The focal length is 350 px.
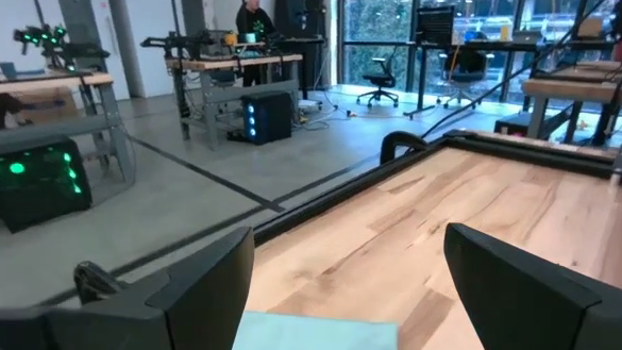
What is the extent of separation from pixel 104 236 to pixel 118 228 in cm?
10.0

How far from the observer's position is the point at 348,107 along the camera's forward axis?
16.772ft

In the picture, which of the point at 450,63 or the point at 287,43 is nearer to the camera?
the point at 287,43

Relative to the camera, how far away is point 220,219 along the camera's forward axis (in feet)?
7.151

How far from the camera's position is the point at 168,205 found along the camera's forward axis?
7.787 feet

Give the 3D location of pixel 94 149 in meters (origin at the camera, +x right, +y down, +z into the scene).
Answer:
(-1.876, -0.221, 2.987)

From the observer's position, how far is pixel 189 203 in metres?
2.398

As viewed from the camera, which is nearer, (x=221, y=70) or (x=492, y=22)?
(x=221, y=70)

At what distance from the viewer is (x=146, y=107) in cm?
513.6

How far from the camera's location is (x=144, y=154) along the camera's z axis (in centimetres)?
339.4

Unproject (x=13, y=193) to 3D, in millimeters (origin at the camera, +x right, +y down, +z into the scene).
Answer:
(-1808, 110, 2094)

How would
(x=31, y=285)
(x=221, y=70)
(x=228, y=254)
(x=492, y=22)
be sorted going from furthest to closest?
(x=492, y=22), (x=221, y=70), (x=31, y=285), (x=228, y=254)

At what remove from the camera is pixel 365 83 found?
5553 millimetres

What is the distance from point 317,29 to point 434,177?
4.539 metres

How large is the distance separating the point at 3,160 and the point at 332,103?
4041 millimetres

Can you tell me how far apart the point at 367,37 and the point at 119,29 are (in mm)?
3653

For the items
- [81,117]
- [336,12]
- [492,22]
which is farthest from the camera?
[336,12]

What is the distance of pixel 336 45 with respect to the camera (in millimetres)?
5587

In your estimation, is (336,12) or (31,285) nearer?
(31,285)

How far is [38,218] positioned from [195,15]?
12.943ft

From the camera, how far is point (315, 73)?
5067mm

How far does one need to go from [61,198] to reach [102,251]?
685 mm

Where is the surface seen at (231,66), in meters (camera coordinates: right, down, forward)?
(-0.740, -1.008, 3.219)
